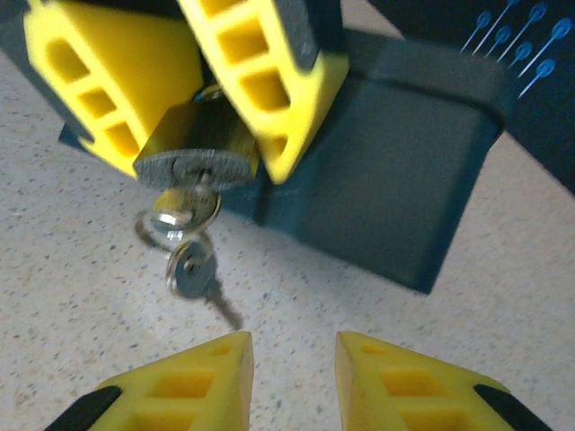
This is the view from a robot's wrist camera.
- Can you tell how far the surface at x=350, y=376 is from the camera? Measure in centimeters.
- 7.3 cm from the camera.
- Looking at this photo, what's the depth of the silvery key at x=184, y=211? Measure in centimeters.
- Maybe 8.5 cm.
- Camera-to-padlock at x=193, y=148 range? Measure in centimeters.
- About 8.6 cm from the camera.
- What's the straight distance from the padlock at x=193, y=148 over to the dark blue tin at x=395, y=171? Measure in centimeters.
- Around 6.2 cm, point to point.
- Which one is less deep in the scene, the dark blue tin at x=395, y=171 or the surface at x=233, y=251?
- Looks like the dark blue tin at x=395, y=171.
- Find the real distance, not the image one, between the silvery key at x=184, y=211 and the surface at x=233, y=251. Measure in centimeters.
- About 18.9 cm apart.
- How far apart, point to point, are the surface at x=2, y=233 and the surface at x=275, y=248? Measure in centimeters.
- Around 19.0 cm.
- distance camera the surface at x=171, y=395
Measure in centimeters.
- It's 7.3 cm away.
